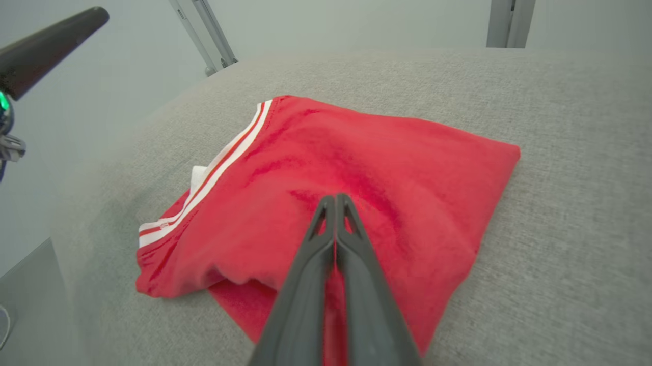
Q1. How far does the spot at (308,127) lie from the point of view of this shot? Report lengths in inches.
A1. 7.2

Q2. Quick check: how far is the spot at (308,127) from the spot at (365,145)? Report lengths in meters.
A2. 0.052

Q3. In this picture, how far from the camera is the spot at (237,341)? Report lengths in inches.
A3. 5.5

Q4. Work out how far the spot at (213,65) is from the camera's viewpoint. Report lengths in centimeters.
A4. 110.5

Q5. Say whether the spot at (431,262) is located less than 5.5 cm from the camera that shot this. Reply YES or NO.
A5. NO

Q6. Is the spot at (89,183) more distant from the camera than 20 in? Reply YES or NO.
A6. NO

